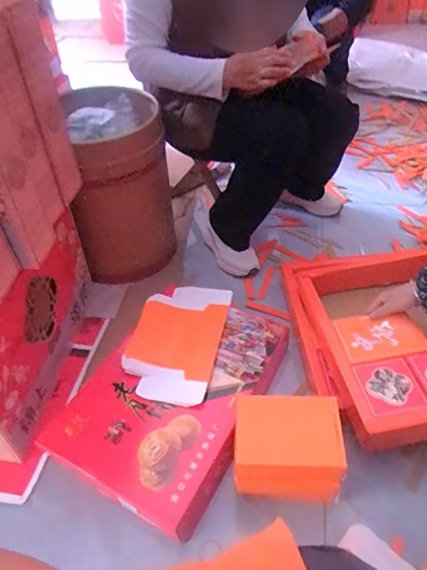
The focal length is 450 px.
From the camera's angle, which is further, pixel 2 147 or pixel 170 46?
pixel 170 46

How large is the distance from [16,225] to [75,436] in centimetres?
39.3

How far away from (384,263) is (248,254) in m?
0.347

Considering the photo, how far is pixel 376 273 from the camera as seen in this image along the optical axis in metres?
1.004

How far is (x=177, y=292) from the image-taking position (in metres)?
1.047

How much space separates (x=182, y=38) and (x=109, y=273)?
55.7 cm

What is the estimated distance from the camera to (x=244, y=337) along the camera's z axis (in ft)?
3.115

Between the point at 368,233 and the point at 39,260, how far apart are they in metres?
0.874

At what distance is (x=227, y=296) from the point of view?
103.8 cm

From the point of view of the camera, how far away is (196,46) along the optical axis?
0.911m

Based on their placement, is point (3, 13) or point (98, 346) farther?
point (98, 346)

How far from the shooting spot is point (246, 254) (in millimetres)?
1192

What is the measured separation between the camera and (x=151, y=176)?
1052 millimetres

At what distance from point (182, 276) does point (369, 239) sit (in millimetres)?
520

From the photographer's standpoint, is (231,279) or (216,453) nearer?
(216,453)

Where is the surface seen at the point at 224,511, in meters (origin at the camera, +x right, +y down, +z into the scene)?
(0.021, 0.423, 0.844)

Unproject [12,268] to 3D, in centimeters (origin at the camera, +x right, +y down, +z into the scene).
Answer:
(-32.7, -2.7, 73.3)

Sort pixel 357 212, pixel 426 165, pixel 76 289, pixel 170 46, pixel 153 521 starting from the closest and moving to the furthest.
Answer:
1. pixel 153 521
2. pixel 170 46
3. pixel 76 289
4. pixel 357 212
5. pixel 426 165

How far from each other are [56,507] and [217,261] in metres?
0.674

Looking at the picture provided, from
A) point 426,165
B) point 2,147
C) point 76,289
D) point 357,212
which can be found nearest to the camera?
point 2,147

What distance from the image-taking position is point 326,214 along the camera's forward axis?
129.5 centimetres

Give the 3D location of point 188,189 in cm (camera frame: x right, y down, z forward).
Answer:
(-7.7, -29.0, 137.4)

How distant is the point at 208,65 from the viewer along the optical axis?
3.003 ft
